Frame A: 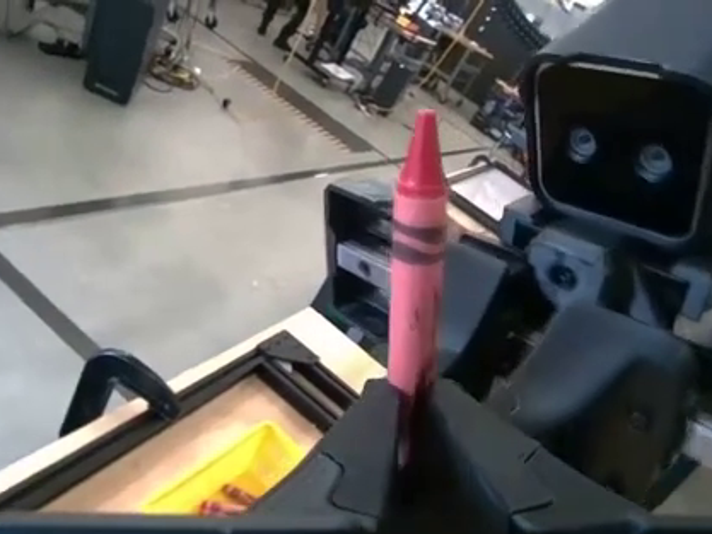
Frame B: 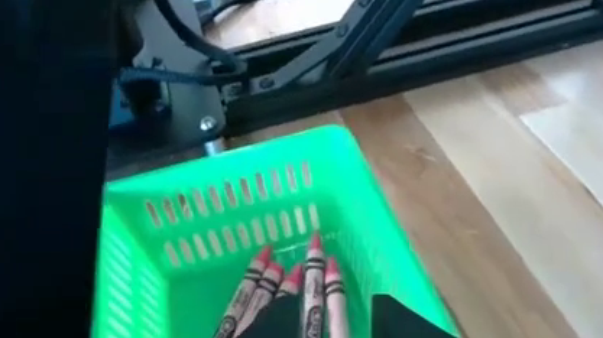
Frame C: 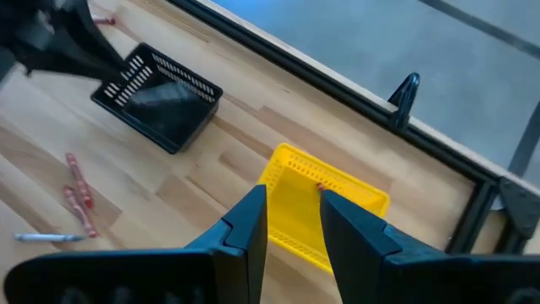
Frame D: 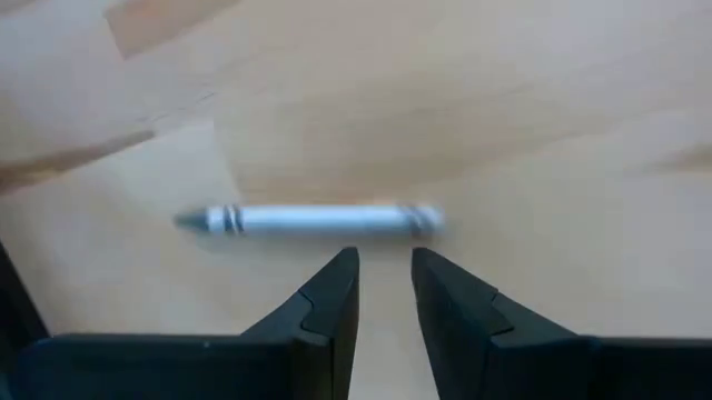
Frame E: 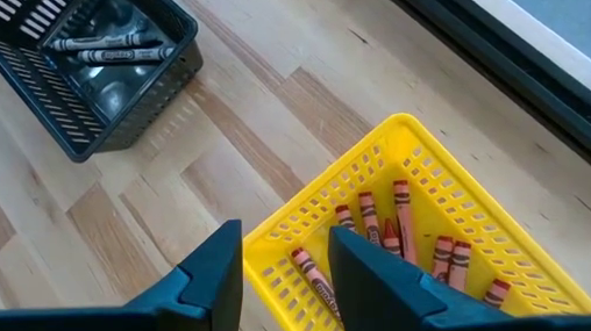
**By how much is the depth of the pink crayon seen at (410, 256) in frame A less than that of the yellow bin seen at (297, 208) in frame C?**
294 millimeters

